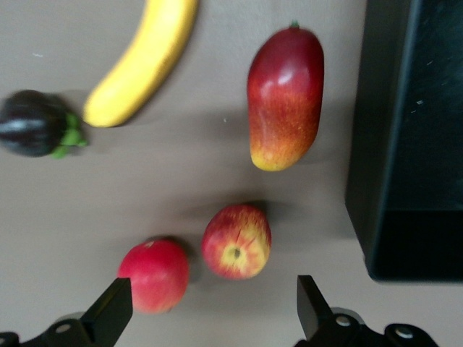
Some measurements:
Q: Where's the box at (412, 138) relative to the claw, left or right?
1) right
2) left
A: 1
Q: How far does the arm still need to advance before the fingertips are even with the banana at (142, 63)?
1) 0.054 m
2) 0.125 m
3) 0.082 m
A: 3
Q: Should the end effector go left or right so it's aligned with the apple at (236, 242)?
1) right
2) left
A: 1
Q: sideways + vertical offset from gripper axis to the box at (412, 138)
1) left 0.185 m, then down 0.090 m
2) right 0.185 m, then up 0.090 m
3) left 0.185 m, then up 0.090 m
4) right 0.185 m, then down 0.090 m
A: 2
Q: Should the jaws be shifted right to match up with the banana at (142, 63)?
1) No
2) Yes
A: 1
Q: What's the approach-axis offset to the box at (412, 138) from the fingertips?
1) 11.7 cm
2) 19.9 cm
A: 1
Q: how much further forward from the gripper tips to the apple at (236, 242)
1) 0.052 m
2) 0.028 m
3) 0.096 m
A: 3
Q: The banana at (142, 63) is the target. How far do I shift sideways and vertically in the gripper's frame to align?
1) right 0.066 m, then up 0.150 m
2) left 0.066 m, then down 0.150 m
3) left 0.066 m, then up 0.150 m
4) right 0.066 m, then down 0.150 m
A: 3
